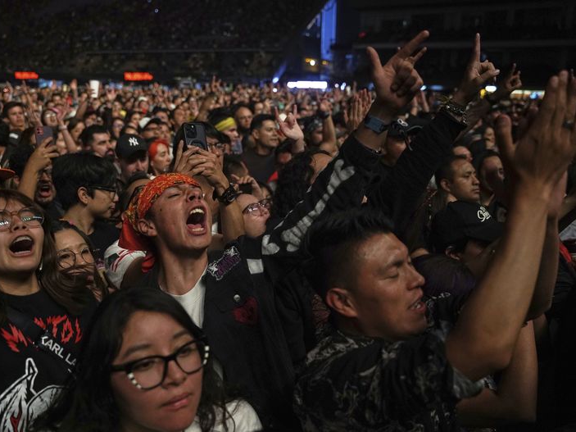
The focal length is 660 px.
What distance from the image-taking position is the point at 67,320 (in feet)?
8.10

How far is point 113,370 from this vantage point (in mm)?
1671

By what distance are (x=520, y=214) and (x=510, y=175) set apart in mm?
102

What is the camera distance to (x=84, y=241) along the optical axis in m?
3.26

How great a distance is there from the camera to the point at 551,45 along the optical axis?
120 ft

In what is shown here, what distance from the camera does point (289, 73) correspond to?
43.4 meters

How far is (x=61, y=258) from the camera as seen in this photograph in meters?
3.12

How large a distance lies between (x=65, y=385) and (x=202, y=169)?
1.33 metres

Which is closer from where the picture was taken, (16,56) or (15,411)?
(15,411)

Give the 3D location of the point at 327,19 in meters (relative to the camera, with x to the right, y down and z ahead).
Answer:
(3.00, -15.01, 50.47)

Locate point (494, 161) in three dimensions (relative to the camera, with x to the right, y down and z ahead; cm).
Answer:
(160, -42, 514)

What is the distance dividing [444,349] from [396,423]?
0.95 feet

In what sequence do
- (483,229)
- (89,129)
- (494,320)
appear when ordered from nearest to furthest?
(494,320) < (483,229) < (89,129)

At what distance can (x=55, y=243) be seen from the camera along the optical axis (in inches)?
114

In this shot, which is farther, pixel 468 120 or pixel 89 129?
pixel 89 129

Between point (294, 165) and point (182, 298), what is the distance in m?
1.26

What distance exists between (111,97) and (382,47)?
2883 cm

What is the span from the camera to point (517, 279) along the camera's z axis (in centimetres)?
141

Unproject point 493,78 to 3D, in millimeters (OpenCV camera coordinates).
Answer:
(852, -571, 2740)

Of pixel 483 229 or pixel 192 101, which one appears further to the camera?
pixel 192 101

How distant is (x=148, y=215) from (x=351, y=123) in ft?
4.64

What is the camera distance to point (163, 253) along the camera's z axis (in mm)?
2666

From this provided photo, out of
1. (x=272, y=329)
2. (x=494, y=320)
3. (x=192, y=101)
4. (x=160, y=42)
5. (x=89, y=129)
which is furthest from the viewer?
(x=160, y=42)
